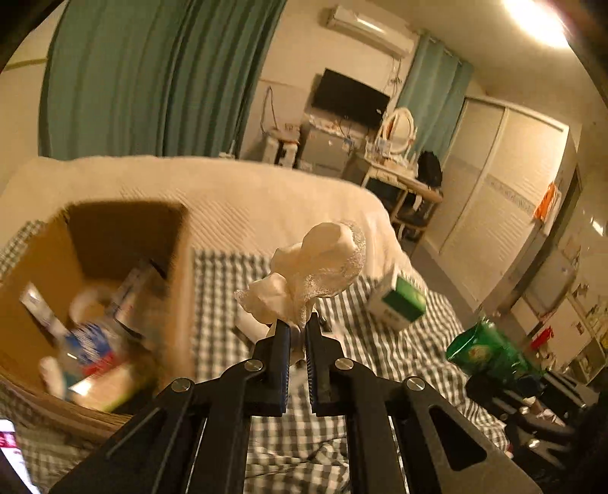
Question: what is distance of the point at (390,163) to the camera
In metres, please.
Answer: 2.024 metres

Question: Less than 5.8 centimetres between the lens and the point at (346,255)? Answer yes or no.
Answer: no

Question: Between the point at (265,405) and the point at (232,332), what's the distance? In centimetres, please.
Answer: 27.5 centimetres

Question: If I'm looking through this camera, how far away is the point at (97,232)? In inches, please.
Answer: 10.1 inches

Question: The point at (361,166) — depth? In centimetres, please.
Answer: 204.3 centimetres

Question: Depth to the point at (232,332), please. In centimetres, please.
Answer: 32.0 centimetres

